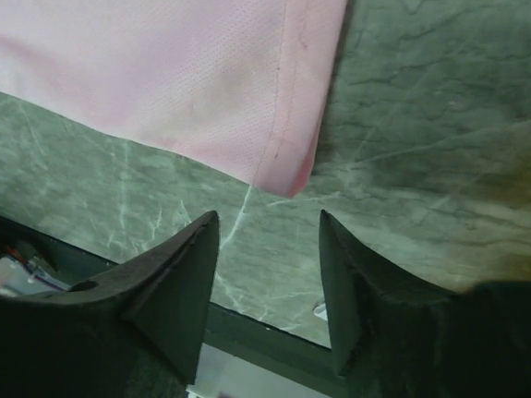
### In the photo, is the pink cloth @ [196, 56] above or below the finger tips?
In the photo, the pink cloth @ [196, 56] is above the finger tips.

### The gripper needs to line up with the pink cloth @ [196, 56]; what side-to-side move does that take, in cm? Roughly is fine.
Probably 3 centimetres to the left.

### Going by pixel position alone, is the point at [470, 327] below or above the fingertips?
In the image, the point at [470, 327] is below the fingertips.

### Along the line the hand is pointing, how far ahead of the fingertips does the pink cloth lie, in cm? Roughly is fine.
I'd say 5 centimetres.

